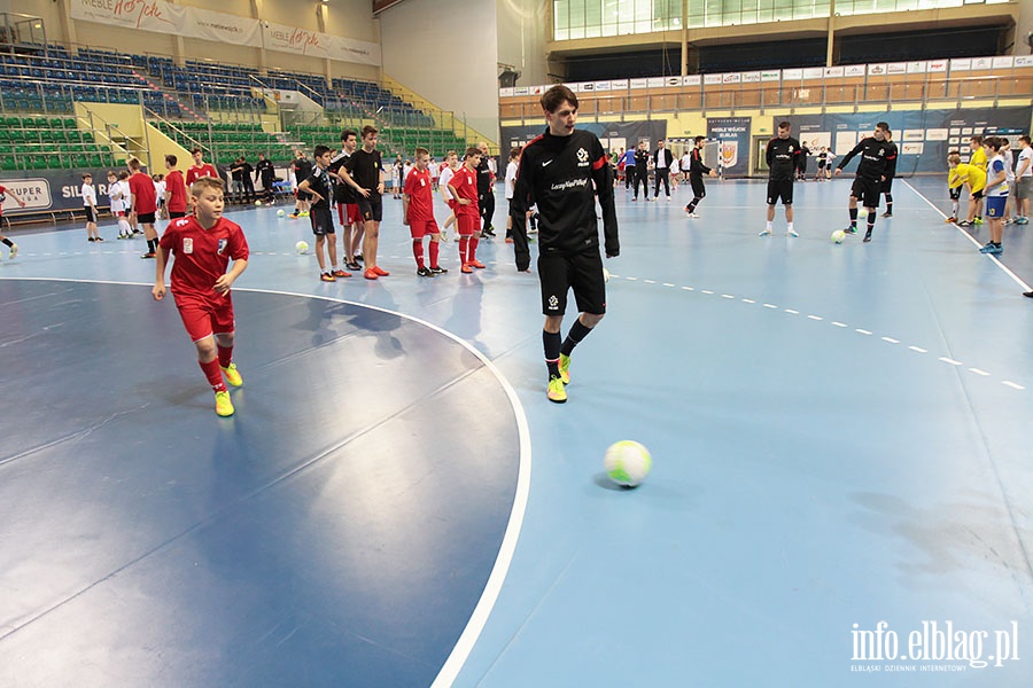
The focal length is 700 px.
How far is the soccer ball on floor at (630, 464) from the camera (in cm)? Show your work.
Edge pixels: (603, 463), (652, 463)
True size ~ 27.6 cm
Size in the image = 652 - 603 = 49 px
Distance from the camera = focal length * true size / size in the image = 700 * 27.6 / 49 = 394.3 cm
